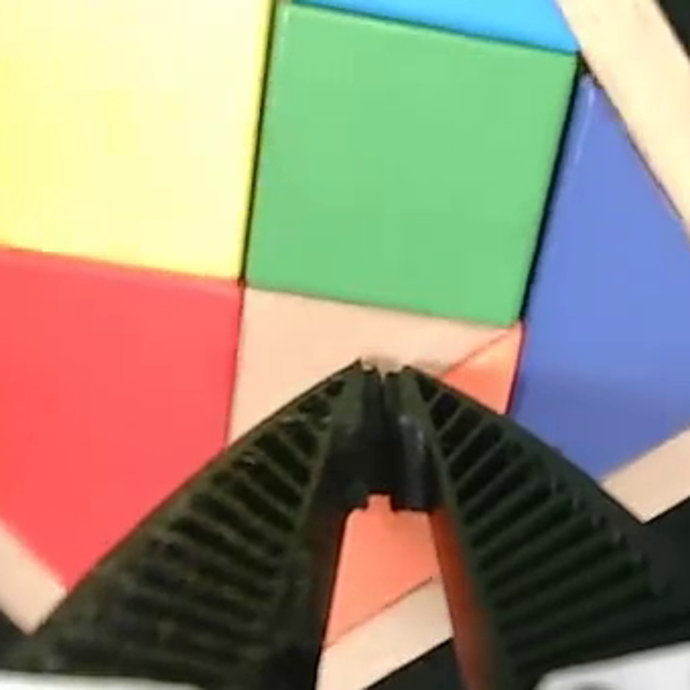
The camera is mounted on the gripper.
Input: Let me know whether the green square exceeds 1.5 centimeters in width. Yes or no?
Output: yes
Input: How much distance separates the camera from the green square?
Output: about 11.5 centimeters
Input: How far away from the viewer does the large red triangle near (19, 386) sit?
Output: about 12.6 centimeters
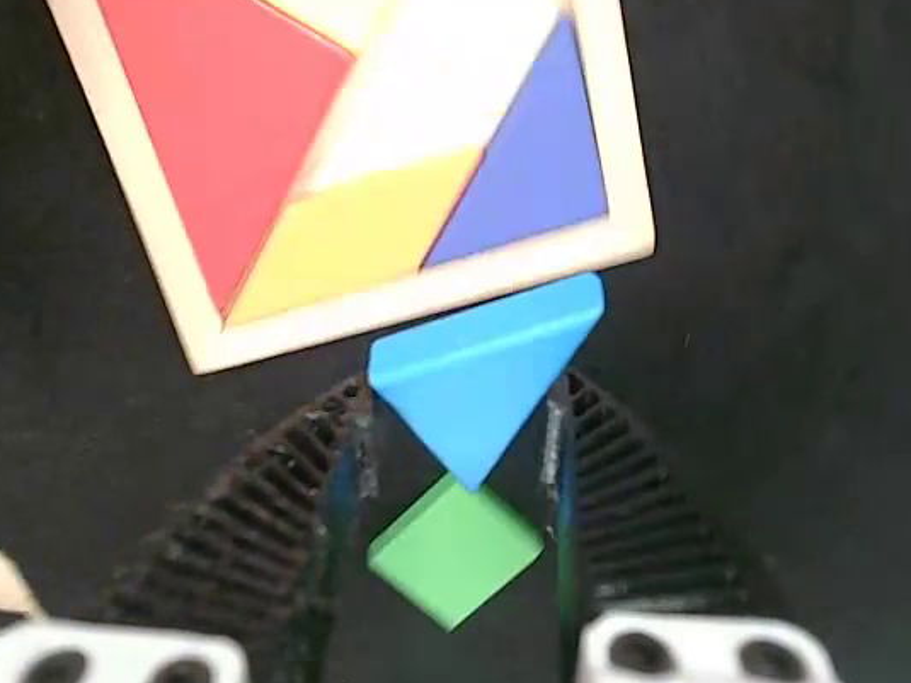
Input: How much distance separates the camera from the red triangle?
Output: about 17.6 centimeters
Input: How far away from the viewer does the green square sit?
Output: about 22.3 centimeters
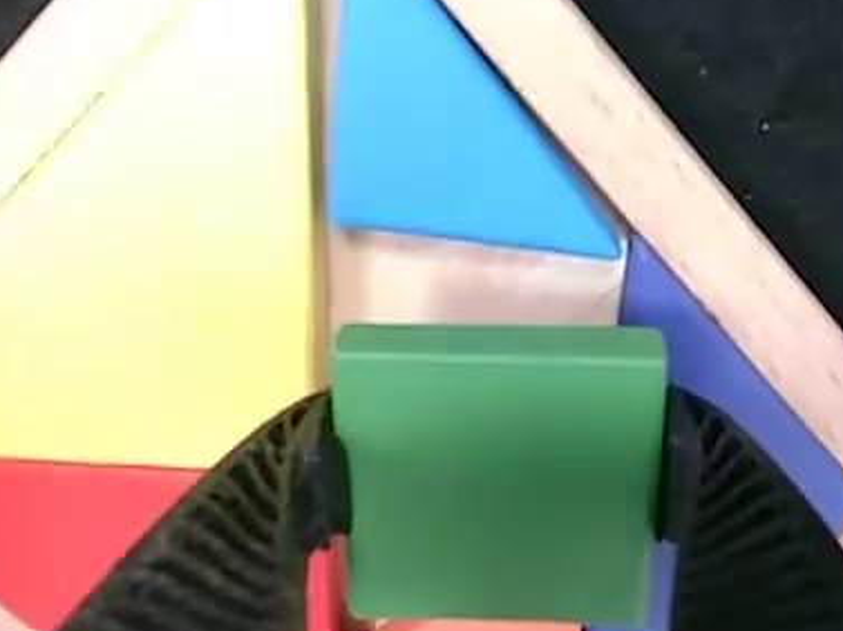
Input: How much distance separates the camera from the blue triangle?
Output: about 11.4 centimeters
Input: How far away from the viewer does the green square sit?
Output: about 11.7 centimeters
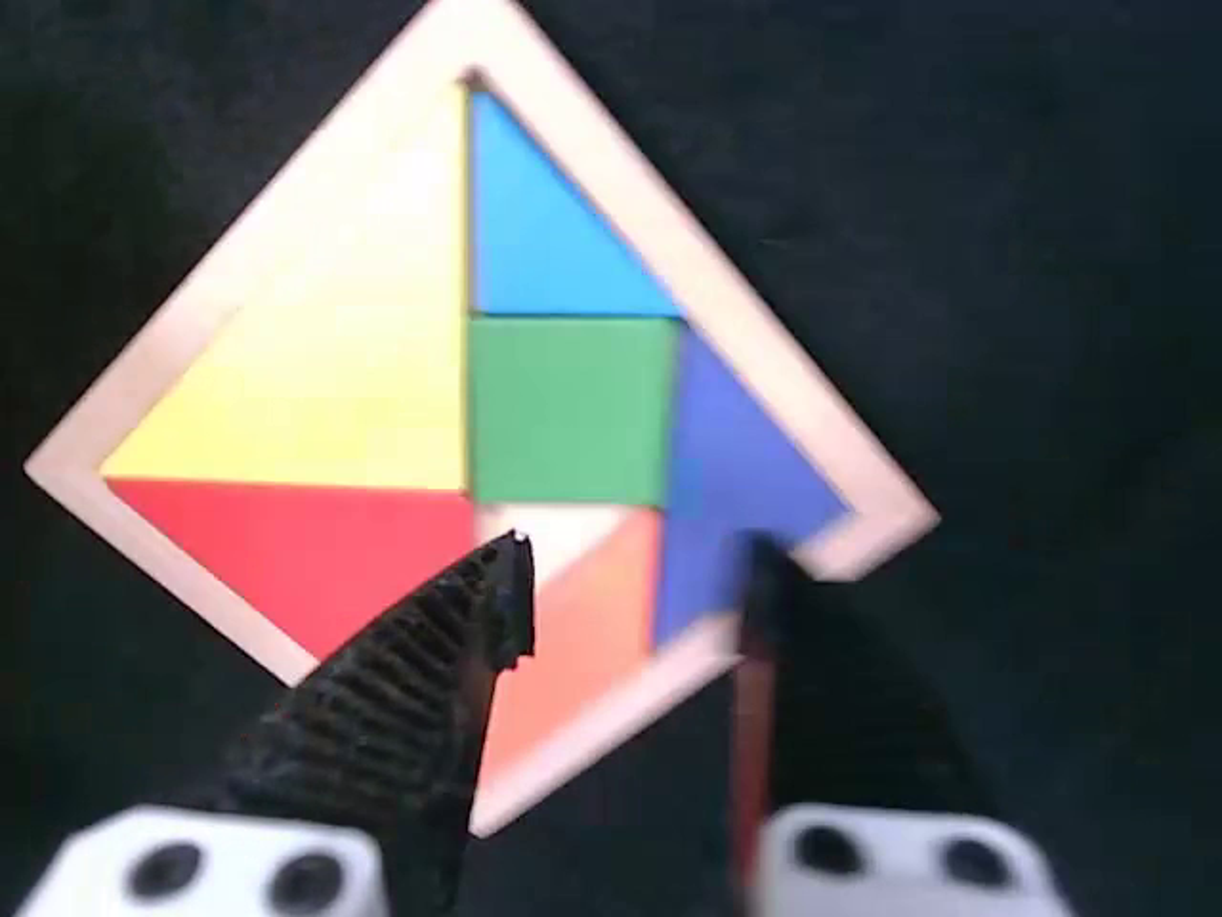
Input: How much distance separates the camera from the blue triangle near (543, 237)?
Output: about 14.5 centimeters
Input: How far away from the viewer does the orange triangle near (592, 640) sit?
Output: about 17.2 centimeters
